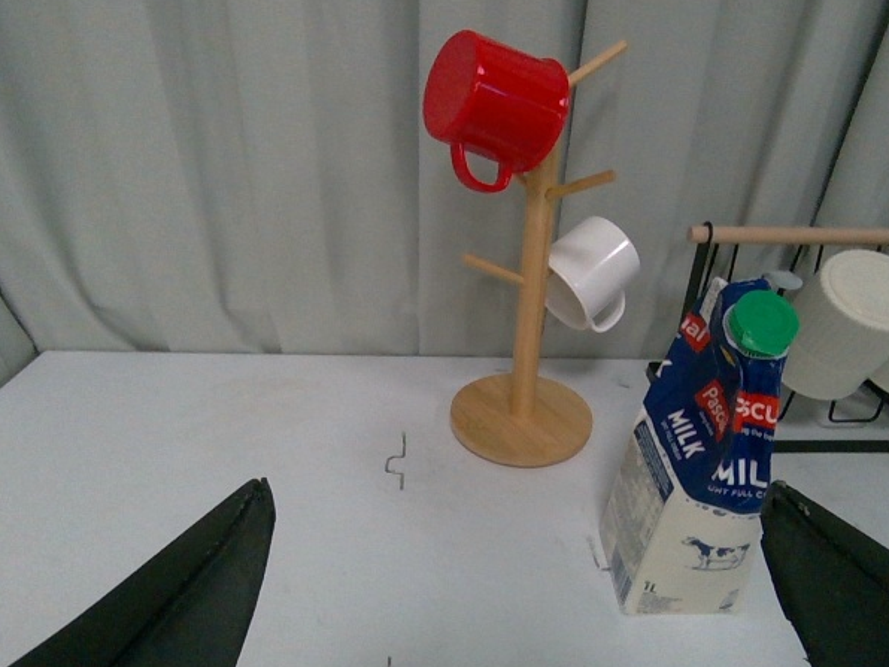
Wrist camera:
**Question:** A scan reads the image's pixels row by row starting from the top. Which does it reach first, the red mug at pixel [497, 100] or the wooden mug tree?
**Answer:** The red mug.

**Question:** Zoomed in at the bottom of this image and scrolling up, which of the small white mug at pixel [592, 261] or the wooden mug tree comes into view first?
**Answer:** The wooden mug tree.

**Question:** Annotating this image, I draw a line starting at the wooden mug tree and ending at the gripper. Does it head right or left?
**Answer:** Left.

